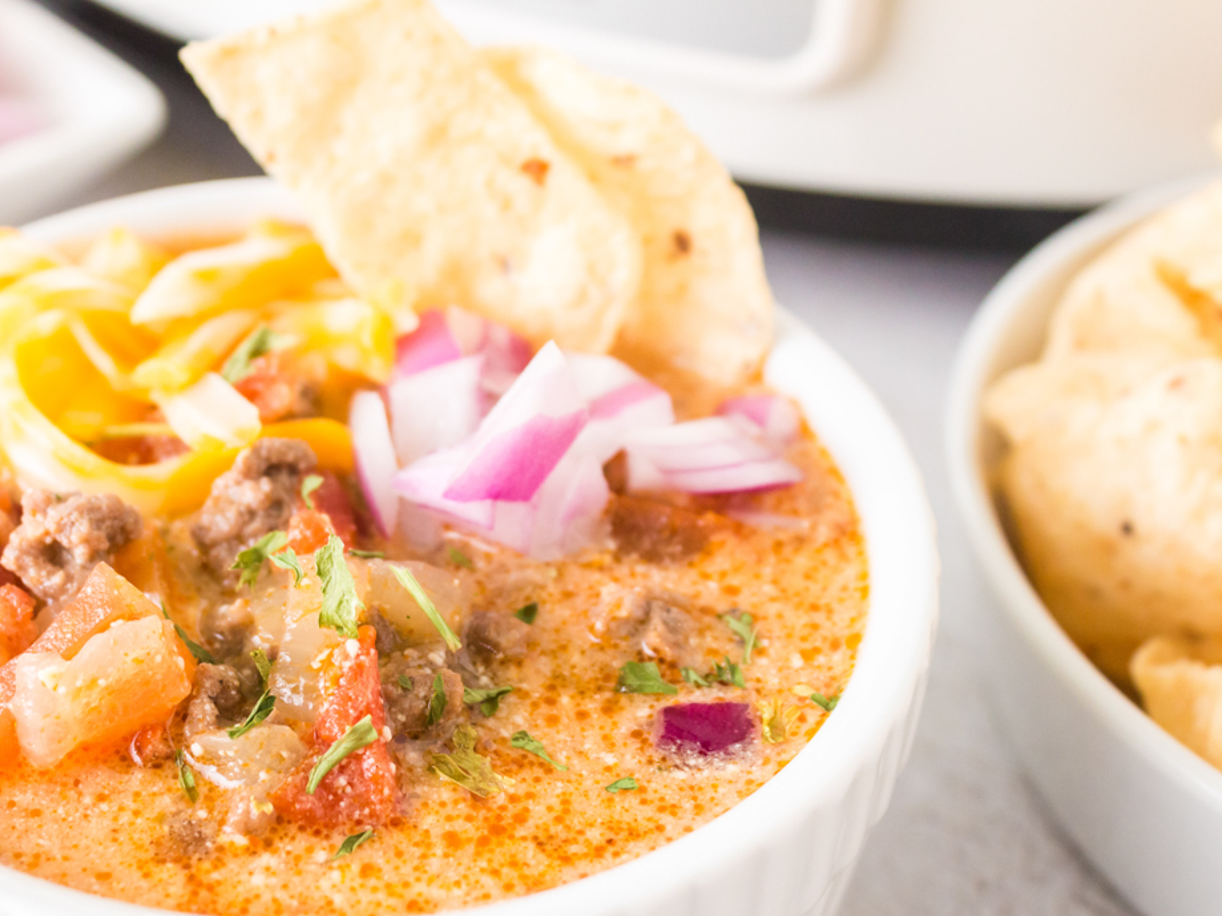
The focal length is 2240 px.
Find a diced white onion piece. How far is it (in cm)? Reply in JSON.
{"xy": [521, 434], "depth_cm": 21.3}
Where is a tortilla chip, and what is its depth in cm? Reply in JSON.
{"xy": [664, 214], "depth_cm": 23.4}
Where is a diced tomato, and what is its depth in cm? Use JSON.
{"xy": [60, 641], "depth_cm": 19.3}
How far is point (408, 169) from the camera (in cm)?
23.2
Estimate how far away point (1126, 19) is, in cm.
27.6
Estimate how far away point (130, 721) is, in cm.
19.0
